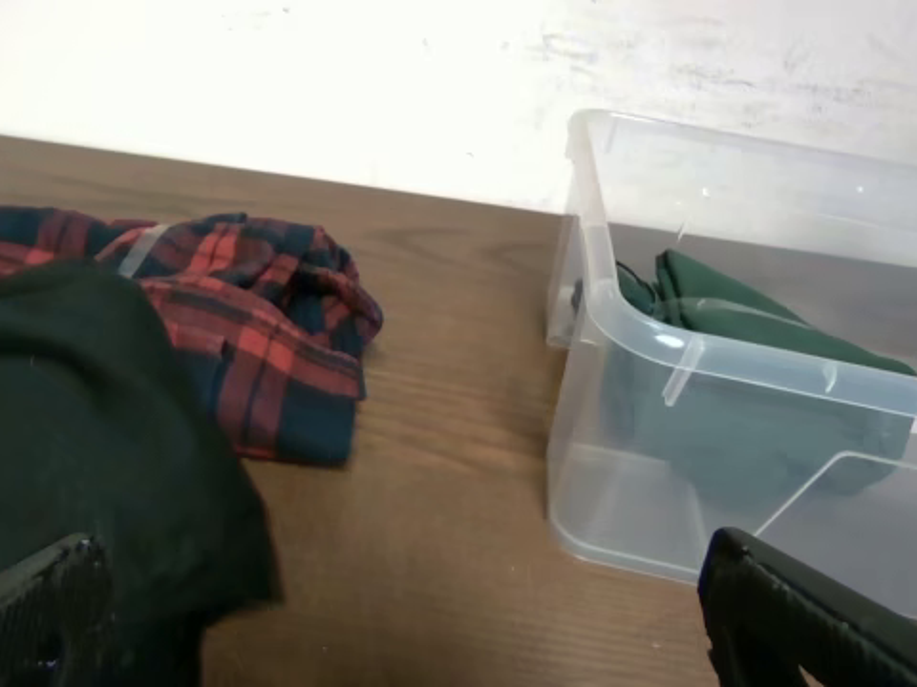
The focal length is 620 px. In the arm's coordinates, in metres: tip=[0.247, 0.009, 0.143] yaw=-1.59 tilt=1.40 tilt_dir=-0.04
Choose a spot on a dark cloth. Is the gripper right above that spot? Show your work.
Dark cloth: at (247, 279)
Spot straight below the gripper: below the image
Gap right in the image ≈ -0.068 m
Gap up in the image ≈ 0.233 m
Image right, in the arm's axes = (cos(yaw), sin(yaw)) = (cos(-1.59), sin(-1.59)) = (-0.019, -1.000)
Image up, in the arm's axes = (-sin(yaw), cos(yaw)) = (1.000, -0.019)
Move = gap right × image right + gap up × image up = -0.068 × (-0.019, -1.000) + 0.233 × (1.000, -0.019) = (0.234, 0.064) m
Target = tip + move = (0.247, 0.009) + (0.234, 0.064) = (0.481, 0.073) m
Length of the move = √(0.234² + 0.064²) = 0.243 m
Lined up (within 0.02 m)? 0.243 ≥ 0.02, so no
